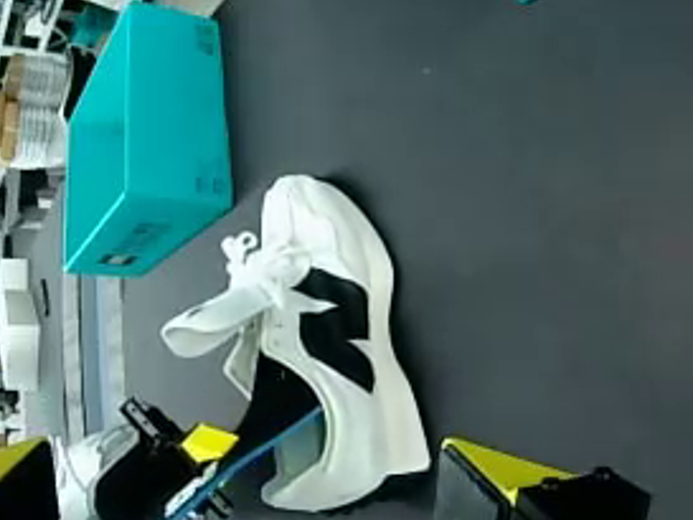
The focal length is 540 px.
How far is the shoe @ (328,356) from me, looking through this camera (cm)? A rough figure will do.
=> 38
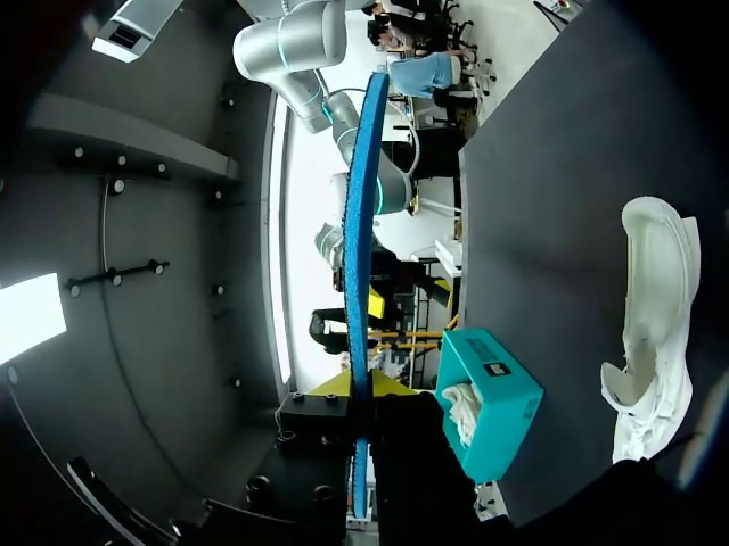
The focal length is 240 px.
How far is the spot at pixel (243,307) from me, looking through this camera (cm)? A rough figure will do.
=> 314
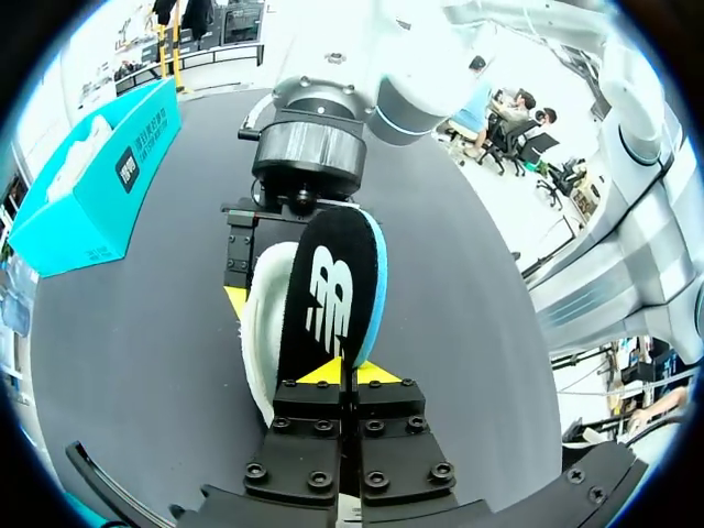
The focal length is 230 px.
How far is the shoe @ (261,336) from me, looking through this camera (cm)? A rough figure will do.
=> 15
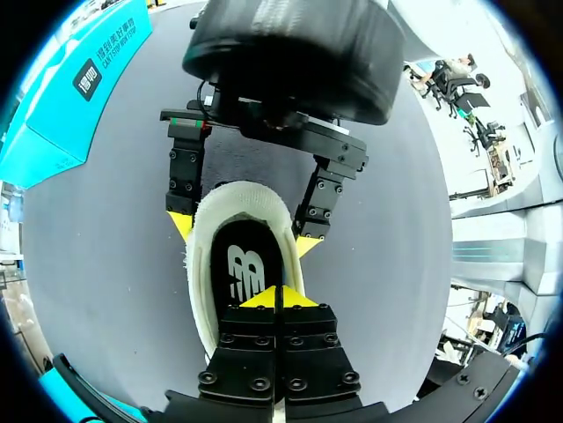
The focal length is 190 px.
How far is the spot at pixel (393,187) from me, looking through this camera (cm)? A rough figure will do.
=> 24
